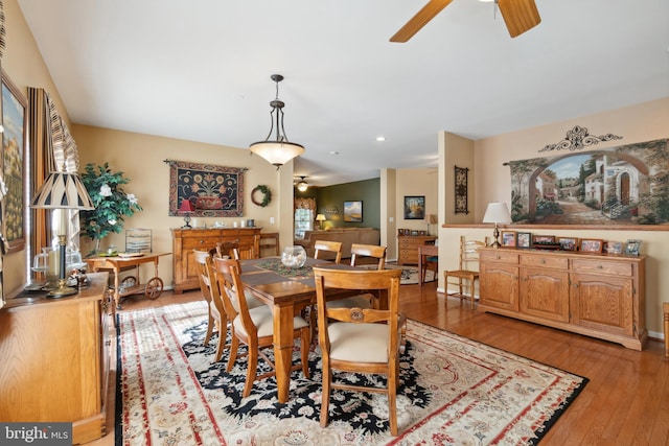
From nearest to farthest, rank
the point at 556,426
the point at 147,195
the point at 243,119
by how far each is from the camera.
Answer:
the point at 556,426 → the point at 243,119 → the point at 147,195

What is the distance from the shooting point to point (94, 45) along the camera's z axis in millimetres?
2418

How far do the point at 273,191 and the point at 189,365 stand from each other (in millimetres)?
4162

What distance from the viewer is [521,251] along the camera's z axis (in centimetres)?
354

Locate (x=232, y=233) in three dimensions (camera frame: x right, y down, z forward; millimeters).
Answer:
(-1758, 180, 5125)

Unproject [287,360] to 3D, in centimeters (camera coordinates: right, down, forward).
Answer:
(-30, 89, 193)

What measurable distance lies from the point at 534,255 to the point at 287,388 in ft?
10.2

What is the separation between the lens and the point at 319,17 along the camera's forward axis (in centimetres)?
208

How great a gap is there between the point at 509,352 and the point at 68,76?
500 cm

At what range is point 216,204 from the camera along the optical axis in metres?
5.46

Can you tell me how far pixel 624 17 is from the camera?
6.83ft

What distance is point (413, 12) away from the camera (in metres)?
2.05

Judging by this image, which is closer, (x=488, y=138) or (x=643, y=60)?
(x=643, y=60)

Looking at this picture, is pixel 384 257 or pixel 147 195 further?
pixel 147 195

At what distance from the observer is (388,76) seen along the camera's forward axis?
294cm

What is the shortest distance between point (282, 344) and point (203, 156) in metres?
4.46

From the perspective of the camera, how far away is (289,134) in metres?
4.91

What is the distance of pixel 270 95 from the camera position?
3.38 metres

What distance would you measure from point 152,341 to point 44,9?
277 centimetres

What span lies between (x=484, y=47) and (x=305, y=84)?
167cm

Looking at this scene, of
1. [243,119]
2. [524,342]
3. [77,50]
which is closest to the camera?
[77,50]

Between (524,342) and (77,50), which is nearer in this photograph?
(77,50)

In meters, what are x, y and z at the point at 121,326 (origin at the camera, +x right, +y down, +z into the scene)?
(-2.35, 1.14, 3.28)
